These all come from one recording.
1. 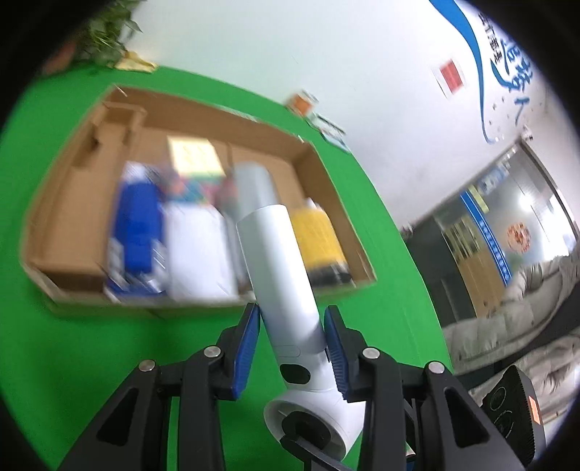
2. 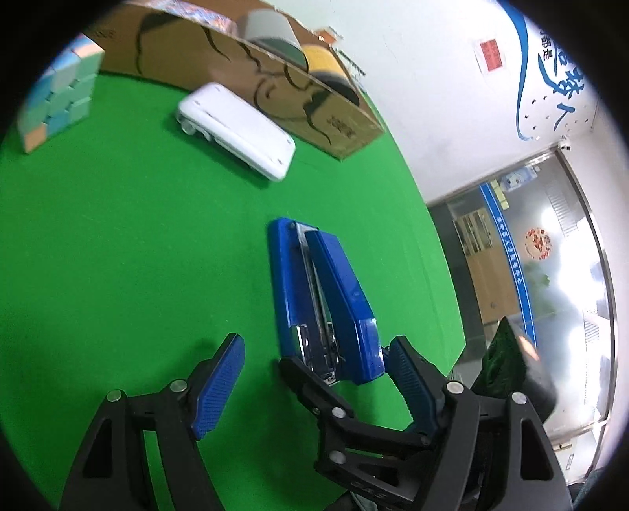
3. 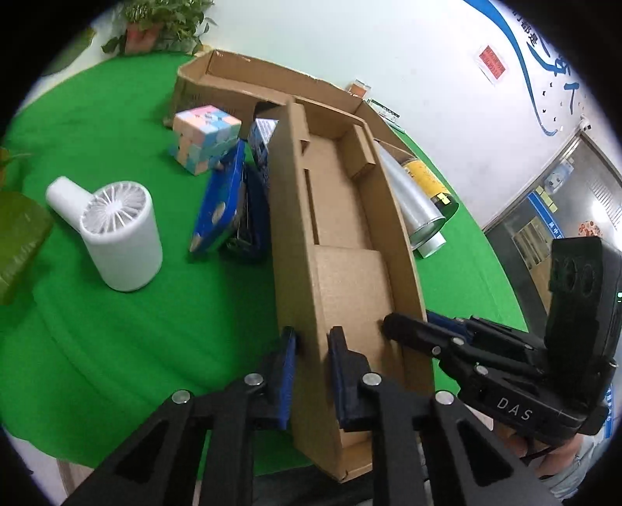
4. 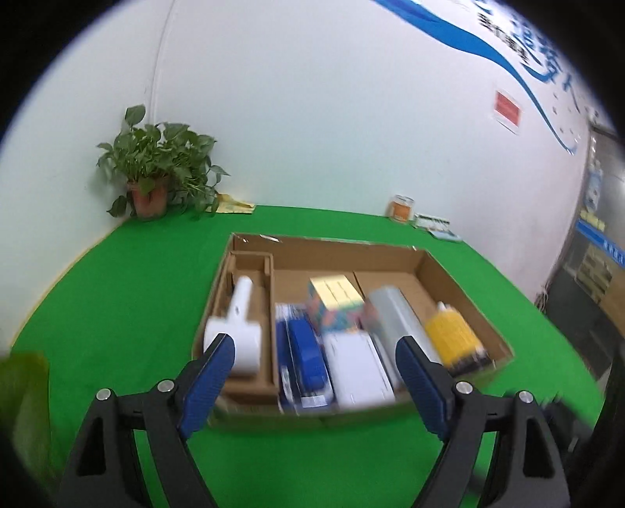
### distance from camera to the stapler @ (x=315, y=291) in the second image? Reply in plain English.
The scene depth at the stapler @ (x=315, y=291) in the second image is 7.0 inches.

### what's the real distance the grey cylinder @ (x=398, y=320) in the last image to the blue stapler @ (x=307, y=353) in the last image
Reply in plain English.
The distance of the grey cylinder @ (x=398, y=320) in the last image from the blue stapler @ (x=307, y=353) in the last image is about 5.5 inches.

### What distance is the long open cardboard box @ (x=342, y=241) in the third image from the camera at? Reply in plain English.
The long open cardboard box @ (x=342, y=241) in the third image has a depth from the camera of 7.5 inches.

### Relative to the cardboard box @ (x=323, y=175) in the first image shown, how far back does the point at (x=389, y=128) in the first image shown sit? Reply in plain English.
The depth of the point at (x=389, y=128) in the first image shown exceeds that of the cardboard box @ (x=323, y=175) in the first image shown by 24.2 inches.

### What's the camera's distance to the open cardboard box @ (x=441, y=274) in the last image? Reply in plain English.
The distance between the camera and the open cardboard box @ (x=441, y=274) in the last image comes out to 18.7 inches.

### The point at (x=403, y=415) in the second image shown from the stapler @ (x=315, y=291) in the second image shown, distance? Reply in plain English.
The direct distance between the point at (x=403, y=415) in the second image shown and the stapler @ (x=315, y=291) in the second image shown works out to 8.5 inches.

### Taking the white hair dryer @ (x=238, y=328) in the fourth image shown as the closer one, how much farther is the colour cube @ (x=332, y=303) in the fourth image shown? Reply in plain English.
The depth of the colour cube @ (x=332, y=303) in the fourth image shown exceeds that of the white hair dryer @ (x=238, y=328) in the fourth image shown by 2.8 inches.

